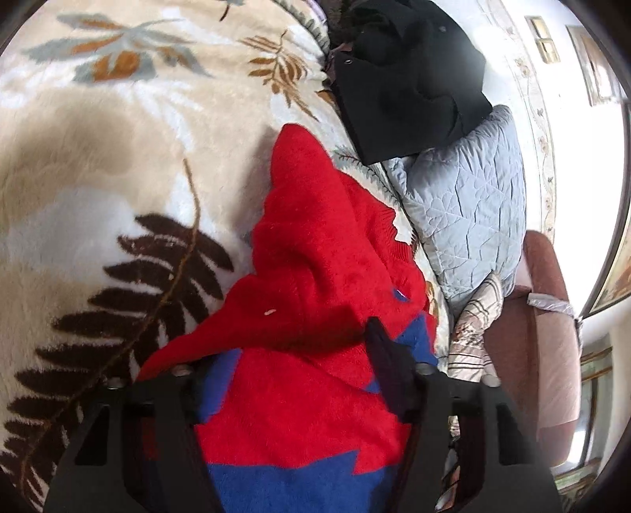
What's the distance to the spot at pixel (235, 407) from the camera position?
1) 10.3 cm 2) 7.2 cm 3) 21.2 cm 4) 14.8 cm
1)
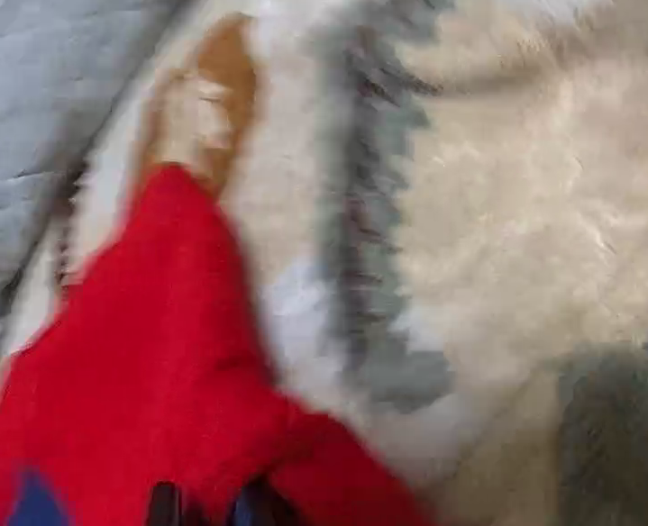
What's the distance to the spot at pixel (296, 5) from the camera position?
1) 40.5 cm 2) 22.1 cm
2)
